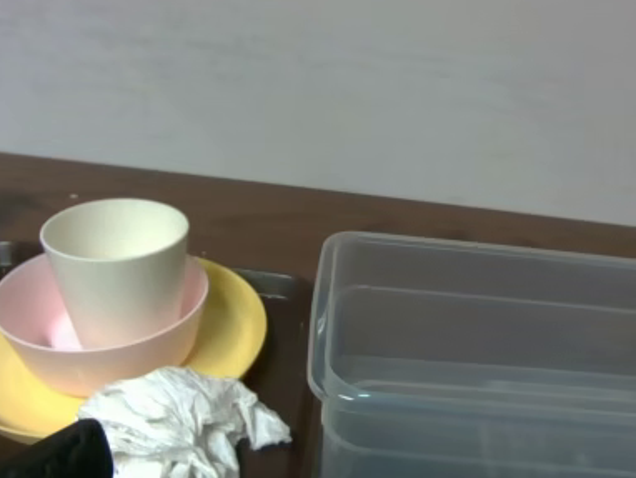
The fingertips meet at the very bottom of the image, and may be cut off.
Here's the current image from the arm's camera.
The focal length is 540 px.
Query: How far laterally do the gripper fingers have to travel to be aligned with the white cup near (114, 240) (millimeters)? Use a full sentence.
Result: Lining my fingers up with the white cup near (114, 240) takes a sideways move of 150 mm to the left.
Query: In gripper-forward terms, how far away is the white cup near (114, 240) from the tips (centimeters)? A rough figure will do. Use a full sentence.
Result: To be level with the white cup near (114, 240), the gripper must still advance 22 cm.
